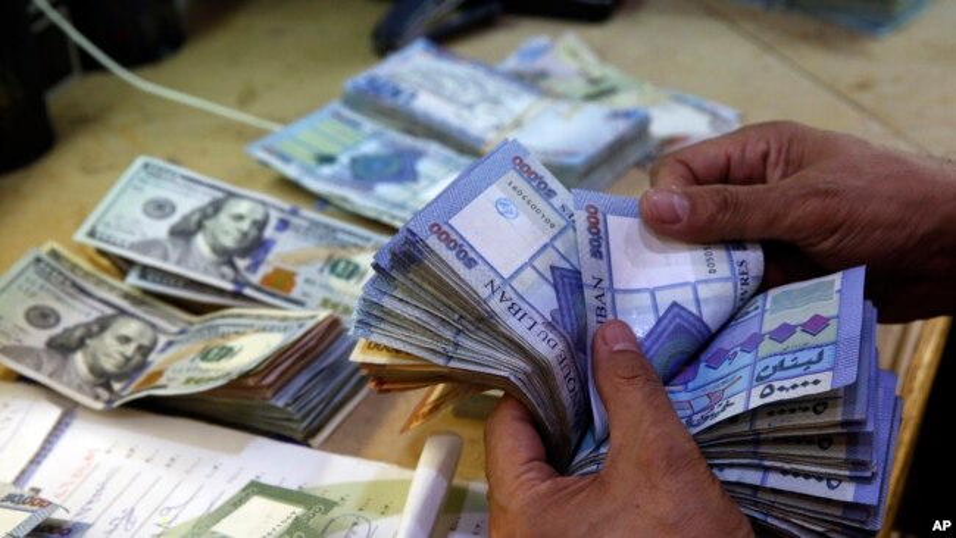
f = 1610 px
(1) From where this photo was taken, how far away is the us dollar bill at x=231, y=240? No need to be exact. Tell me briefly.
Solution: The distance between the lens and the us dollar bill at x=231, y=240 is 77 centimetres.
